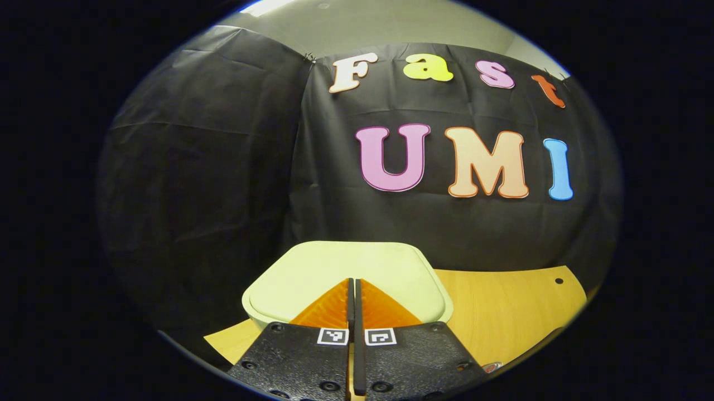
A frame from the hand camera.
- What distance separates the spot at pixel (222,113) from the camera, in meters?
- 0.382 m.
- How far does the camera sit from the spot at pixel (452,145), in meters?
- 0.541 m.
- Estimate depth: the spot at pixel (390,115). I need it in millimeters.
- 623 mm.
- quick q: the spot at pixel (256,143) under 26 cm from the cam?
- No.
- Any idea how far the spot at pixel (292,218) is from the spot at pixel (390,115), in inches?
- 28.3 in.
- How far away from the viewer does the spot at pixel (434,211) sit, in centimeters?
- 61.3 cm.
